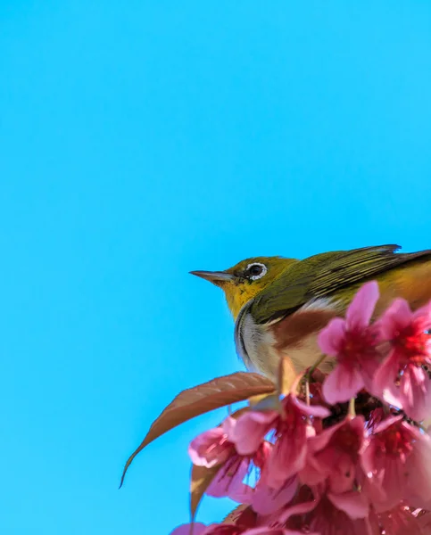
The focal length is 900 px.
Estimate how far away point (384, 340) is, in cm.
23.4
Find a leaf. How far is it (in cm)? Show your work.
Pixel: (203, 402)
Endpoints: (121, 475), (262, 375)
Size in pixels = √((262 - 121)² + (475 - 375)²) = 173 px
Physical size ≈ 4.7 cm
Distance from the camera = focal length · physical size / size in pixels = 900 · 4.7 / 173 = 24.5 cm
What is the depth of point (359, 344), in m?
0.234
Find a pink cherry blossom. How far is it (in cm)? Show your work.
Pixel: (352, 347)
Endpoints: (338, 402), (367, 283)
Size in pixels = √((367 - 338)² + (402 - 283)²) = 122 px
Physical size ≈ 3.2 cm
Distance from the camera = focal length · physical size / size in pixels = 900 · 3.2 / 122 = 23.6 cm
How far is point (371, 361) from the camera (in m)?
0.233
